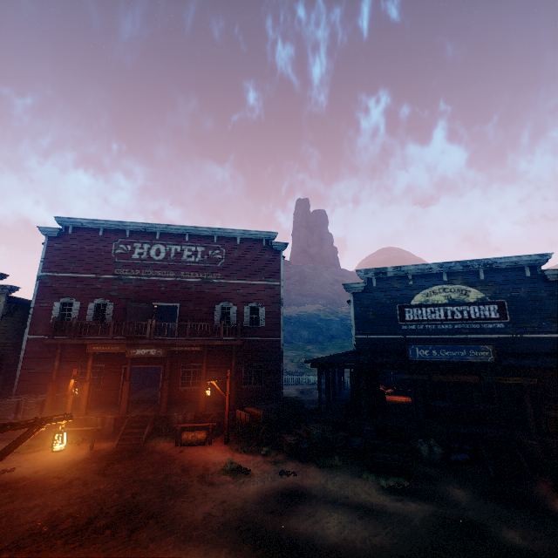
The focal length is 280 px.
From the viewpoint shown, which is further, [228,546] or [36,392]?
[36,392]

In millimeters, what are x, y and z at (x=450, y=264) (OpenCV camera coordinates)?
(9129, -767, 14867)

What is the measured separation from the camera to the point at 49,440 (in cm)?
1345

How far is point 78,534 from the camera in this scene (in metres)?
6.93

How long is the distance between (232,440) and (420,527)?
8934 millimetres

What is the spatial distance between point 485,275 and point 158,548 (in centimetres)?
1694

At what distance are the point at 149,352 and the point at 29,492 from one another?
688 centimetres

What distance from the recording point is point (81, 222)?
62.4 ft

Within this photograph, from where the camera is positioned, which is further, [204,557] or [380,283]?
[380,283]

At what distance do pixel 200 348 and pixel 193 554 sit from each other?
32.6 ft

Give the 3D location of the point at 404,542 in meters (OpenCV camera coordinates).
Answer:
(2.99, 6.30, 6.66)

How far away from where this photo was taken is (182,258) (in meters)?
19.8

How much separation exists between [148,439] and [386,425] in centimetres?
1138

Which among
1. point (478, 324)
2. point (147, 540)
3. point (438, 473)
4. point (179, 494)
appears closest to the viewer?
point (147, 540)

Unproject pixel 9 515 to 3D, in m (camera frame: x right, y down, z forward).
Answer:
(-7.41, 6.50, 7.66)

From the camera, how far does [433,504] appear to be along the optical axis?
27.2 feet

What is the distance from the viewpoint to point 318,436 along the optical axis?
11867 millimetres

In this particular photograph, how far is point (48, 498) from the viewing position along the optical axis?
336 inches

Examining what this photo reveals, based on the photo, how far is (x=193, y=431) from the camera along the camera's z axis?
14898 mm

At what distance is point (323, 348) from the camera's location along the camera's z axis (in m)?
49.9

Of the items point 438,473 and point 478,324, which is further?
point 478,324

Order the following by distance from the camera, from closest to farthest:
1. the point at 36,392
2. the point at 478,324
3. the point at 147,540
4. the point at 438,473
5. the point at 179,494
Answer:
the point at 147,540, the point at 179,494, the point at 438,473, the point at 478,324, the point at 36,392

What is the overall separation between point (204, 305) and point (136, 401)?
295 inches
